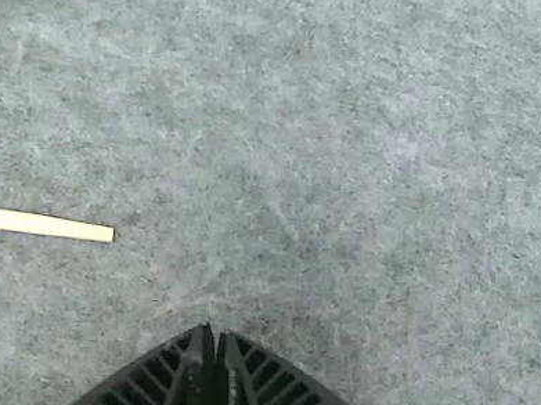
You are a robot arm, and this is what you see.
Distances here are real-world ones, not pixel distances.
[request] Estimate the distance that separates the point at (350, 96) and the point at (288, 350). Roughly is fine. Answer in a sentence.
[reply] Measured in 3D, the distance from the point at (350, 96) to the point at (288, 350) is 104 mm.
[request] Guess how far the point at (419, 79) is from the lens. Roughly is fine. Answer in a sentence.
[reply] Seen from the camera, the point at (419, 79) lies at a depth of 259 mm.
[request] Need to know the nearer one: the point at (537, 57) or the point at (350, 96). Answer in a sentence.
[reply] Of the point at (537, 57) and the point at (350, 96), the lower depth value goes to the point at (350, 96).
